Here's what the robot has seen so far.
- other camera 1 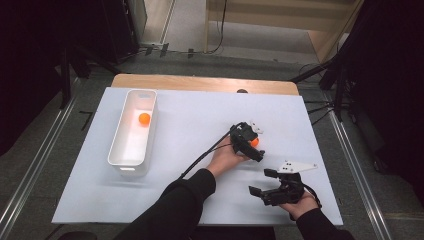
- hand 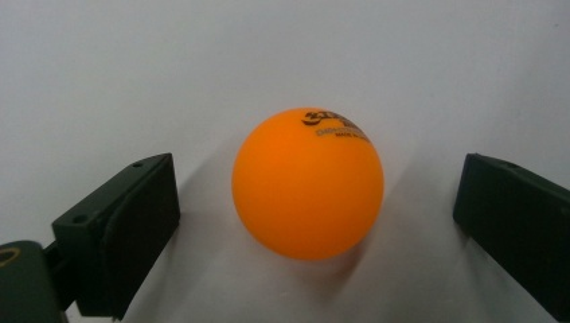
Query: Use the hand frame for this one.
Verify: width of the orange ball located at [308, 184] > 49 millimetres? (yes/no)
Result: No.
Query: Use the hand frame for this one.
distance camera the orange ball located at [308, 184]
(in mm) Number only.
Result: 65
